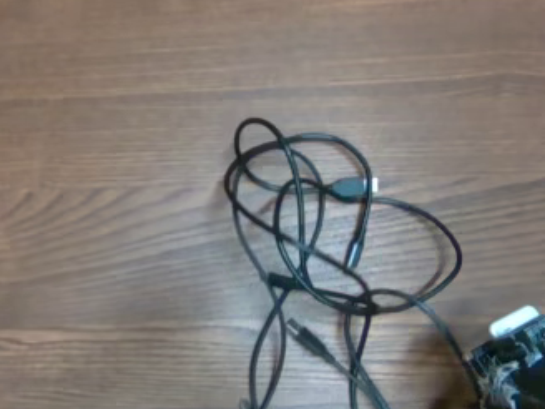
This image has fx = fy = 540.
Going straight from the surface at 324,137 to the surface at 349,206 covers 69 mm.
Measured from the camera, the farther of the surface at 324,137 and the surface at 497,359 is the surface at 324,137.
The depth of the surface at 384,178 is 506 mm.
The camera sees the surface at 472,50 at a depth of 542 mm.
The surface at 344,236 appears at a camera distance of 491 mm.
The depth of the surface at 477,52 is 542 mm.
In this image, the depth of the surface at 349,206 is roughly 497 mm.
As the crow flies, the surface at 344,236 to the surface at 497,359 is 175 mm.
